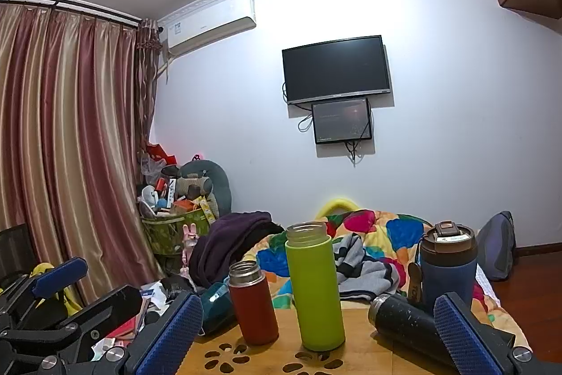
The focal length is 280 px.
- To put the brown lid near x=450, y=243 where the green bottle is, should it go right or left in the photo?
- Left.
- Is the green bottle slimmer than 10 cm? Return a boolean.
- True
